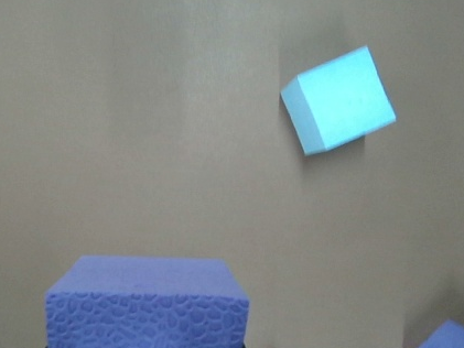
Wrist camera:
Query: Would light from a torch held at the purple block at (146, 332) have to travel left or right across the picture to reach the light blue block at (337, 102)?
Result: right
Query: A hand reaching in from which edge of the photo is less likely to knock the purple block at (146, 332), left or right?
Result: right
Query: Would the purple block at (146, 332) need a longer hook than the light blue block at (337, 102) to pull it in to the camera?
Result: no
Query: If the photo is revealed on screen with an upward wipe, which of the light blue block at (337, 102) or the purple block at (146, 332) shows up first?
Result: the purple block
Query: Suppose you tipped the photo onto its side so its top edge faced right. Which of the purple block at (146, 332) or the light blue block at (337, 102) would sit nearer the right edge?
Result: the light blue block
